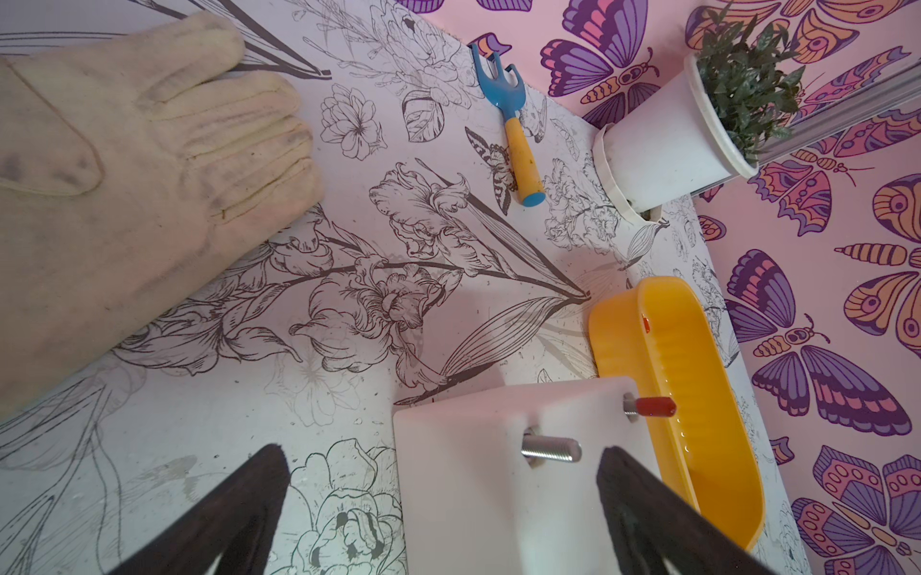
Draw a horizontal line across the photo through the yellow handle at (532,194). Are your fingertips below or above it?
below
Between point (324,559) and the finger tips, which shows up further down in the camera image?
point (324,559)
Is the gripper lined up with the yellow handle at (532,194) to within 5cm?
no
